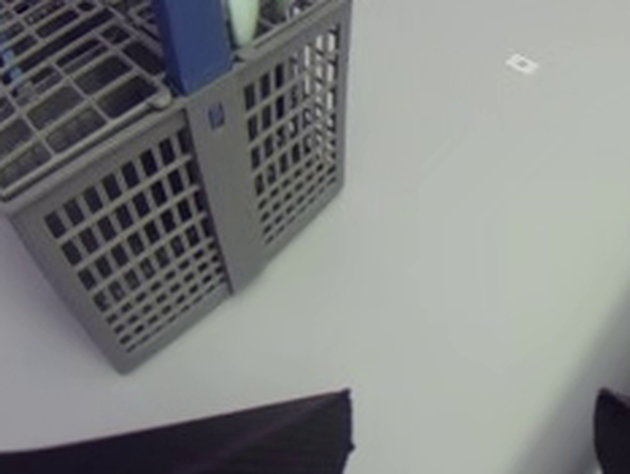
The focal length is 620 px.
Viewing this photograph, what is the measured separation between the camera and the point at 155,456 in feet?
0.232

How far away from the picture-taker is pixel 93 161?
173 millimetres

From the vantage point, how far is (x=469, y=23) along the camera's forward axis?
0.397m

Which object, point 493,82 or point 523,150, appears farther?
point 493,82

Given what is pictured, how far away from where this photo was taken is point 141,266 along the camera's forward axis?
0.225 metres

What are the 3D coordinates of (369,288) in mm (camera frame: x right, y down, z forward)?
(24, 23, 277)

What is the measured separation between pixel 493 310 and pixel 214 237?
0.414 feet

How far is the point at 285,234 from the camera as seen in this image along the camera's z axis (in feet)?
0.920

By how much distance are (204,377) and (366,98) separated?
0.186 meters

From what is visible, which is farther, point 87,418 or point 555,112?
point 555,112

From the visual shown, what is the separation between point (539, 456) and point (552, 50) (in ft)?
0.904

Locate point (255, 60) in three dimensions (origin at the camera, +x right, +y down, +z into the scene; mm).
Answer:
(-21, -56, 193)

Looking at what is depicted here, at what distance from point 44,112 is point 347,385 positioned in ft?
0.515

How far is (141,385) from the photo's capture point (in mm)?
255

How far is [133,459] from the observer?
6.9 cm

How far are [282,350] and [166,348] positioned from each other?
5.3cm

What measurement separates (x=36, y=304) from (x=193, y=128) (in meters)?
0.149

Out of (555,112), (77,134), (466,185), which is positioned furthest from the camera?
(555,112)

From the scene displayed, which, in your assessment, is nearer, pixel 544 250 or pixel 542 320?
pixel 542 320

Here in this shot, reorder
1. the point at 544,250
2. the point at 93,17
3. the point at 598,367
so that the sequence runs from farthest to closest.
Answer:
the point at 544,250, the point at 598,367, the point at 93,17

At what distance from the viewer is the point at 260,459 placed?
8.0cm

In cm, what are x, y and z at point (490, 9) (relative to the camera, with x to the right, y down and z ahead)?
(12.0, -16.5, 40.8)

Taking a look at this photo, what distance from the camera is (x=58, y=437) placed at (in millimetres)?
242
